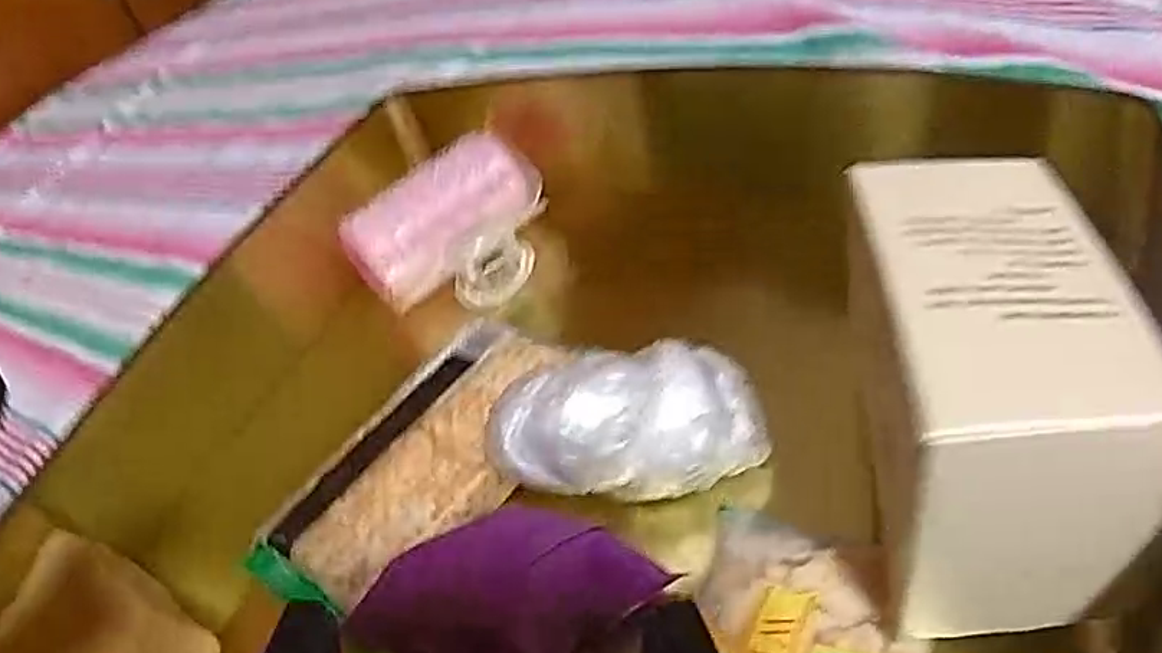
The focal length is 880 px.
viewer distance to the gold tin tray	20 centimetres
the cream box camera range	12 centimetres
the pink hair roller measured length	7 centimetres
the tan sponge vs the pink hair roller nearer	the tan sponge
